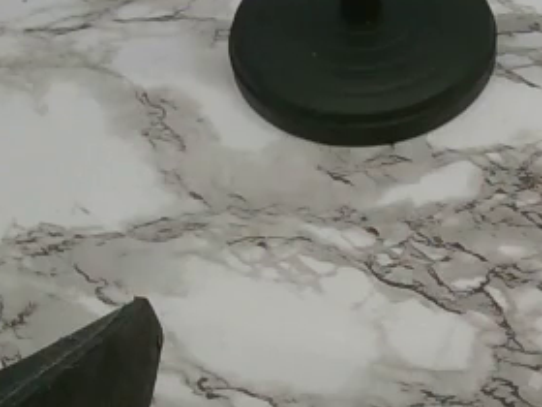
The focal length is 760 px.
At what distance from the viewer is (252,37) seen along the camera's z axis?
327 mm

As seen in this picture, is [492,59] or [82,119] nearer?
[492,59]

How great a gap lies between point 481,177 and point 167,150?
0.414 ft

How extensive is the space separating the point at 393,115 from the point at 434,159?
0.023 meters

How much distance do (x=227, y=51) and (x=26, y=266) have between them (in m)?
0.127

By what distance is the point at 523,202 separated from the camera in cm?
27.3

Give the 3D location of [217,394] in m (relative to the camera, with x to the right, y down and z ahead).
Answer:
(-0.017, 0.062, 0.249)

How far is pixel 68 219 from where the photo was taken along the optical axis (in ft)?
0.999

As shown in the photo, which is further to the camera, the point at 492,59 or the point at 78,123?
the point at 78,123

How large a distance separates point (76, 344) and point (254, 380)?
0.128m

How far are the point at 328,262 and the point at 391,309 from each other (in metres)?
0.030

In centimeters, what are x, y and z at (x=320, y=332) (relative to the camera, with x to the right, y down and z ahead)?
(1.7, 4.3, 25.6)

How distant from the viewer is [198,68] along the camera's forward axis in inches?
13.56

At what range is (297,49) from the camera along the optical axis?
0.317 m

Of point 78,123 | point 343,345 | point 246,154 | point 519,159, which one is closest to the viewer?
point 343,345

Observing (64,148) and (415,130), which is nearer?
(415,130)

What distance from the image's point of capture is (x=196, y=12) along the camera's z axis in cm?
36.8

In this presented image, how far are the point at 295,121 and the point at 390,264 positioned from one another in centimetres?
7.4

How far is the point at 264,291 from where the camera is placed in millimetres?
270

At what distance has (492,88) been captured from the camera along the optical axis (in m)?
0.310

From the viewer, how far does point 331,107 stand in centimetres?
29.9

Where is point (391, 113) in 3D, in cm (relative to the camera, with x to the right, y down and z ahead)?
(4.7, -3.5, 29.3)

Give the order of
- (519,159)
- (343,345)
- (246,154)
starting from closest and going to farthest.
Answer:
(343,345) → (519,159) → (246,154)
